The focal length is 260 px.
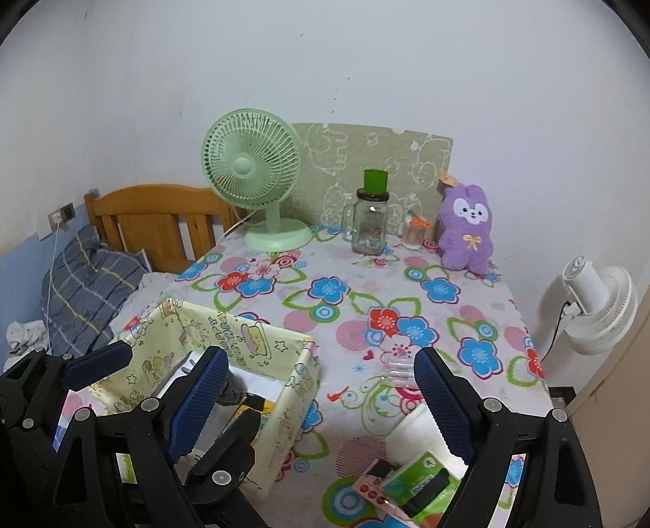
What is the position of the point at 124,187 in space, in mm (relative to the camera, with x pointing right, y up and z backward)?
(-839, 338, -844)

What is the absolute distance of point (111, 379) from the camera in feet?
0.623

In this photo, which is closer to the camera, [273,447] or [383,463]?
[273,447]

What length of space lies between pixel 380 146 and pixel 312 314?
0.446m

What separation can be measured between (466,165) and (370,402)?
0.588m

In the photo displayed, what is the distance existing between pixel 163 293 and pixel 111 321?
0.475 metres

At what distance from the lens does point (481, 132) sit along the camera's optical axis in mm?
514

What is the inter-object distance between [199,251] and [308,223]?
41.9 cm

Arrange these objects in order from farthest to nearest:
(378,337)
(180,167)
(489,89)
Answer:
(180,167) → (489,89) → (378,337)

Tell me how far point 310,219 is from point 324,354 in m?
0.475

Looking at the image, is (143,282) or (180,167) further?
(180,167)

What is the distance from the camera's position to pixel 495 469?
0.041 m

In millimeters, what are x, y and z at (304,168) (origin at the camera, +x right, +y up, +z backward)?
(-55, 257, -681)

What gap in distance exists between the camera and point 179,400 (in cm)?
7.0

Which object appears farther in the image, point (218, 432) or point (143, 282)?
point (143, 282)

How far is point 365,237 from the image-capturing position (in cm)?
56.9

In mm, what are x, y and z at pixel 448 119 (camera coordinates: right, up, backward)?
(300, 357, -524)

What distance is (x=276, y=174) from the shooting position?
481 mm

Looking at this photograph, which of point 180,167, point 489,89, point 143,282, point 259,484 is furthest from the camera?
point 180,167

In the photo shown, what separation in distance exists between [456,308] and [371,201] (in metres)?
0.272

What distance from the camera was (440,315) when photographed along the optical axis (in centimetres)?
42.0

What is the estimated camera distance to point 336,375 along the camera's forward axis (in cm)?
31.9

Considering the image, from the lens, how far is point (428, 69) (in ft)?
1.551
